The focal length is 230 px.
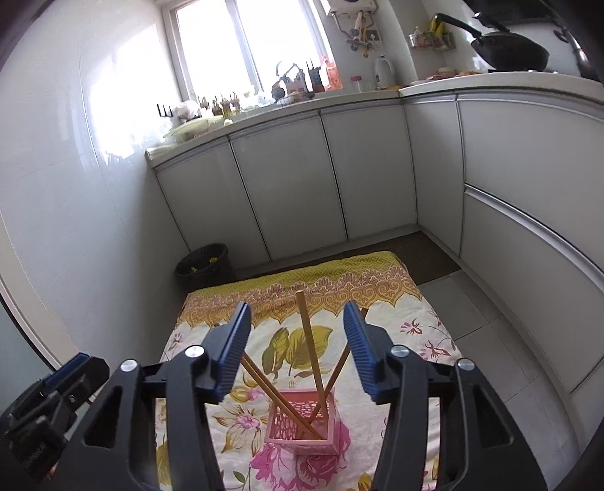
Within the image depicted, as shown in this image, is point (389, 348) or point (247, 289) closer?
point (389, 348)

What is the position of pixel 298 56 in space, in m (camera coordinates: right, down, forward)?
(0.006, -1.344, 1.200)

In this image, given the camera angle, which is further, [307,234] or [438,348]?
[307,234]

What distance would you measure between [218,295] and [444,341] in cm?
56.3

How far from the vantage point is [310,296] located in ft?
1.76

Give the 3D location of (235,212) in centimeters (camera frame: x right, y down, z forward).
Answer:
(-28.8, -17.4, 104.1)

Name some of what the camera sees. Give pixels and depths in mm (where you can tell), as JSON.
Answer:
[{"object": "cloth", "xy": [378, 302], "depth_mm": 463}, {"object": "holder", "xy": [302, 427], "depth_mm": 233}, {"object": "chopsticks", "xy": [310, 340]}]

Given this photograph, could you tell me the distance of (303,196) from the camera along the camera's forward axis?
1.03 m

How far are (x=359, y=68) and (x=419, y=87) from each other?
773 millimetres

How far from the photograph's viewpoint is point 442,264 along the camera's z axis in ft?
3.04

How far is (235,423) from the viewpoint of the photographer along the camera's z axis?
0.988ft

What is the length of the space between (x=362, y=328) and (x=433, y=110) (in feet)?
3.04

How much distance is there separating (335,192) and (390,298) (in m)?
0.68

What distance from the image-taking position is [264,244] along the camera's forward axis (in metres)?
1.13

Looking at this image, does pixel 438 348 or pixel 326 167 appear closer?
pixel 438 348

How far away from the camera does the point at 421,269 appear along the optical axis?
94.1 centimetres

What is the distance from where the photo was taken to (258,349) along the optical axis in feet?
1.43

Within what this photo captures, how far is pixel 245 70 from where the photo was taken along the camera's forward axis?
1244 millimetres
